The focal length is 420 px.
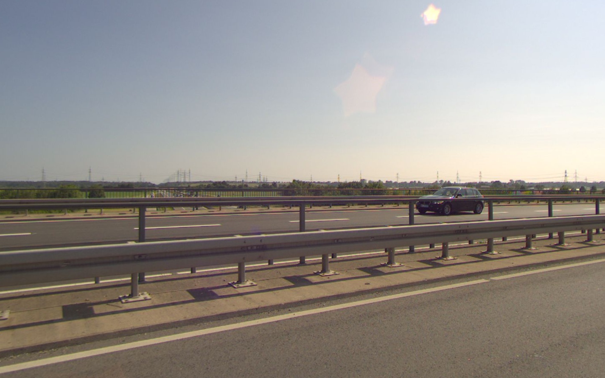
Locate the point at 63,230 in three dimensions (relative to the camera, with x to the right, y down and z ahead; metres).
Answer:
(-7.11, 1.18, 12.43)

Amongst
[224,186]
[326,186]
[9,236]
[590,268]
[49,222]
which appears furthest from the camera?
[326,186]

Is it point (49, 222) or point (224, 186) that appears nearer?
point (49, 222)

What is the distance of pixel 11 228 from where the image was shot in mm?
12626

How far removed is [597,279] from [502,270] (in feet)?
4.31

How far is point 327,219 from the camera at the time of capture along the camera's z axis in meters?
17.1

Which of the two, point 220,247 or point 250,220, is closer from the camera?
point 220,247

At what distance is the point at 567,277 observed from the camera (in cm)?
652

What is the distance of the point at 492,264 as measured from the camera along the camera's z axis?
7008 mm

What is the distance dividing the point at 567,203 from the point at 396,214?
19.4 metres

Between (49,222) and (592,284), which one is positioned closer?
(592,284)

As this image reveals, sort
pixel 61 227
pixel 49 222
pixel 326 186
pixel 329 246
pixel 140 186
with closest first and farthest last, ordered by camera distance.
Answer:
pixel 329 246 → pixel 61 227 → pixel 49 222 → pixel 140 186 → pixel 326 186

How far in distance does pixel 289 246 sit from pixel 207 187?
53.5 ft

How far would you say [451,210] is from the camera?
75.0 feet

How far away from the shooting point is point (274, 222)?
15.6 meters

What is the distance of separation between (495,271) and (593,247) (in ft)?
12.6

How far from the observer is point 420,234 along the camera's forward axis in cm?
677

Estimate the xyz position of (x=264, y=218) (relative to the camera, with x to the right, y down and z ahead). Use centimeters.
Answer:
(-154, 114, 1711)

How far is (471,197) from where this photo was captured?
901 centimetres

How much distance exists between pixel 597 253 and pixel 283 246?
284 inches

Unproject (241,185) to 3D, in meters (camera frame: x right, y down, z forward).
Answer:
(-3.27, -0.18, 22.21)

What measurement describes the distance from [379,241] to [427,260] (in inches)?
53.8

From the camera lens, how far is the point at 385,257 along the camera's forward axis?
6.88 m
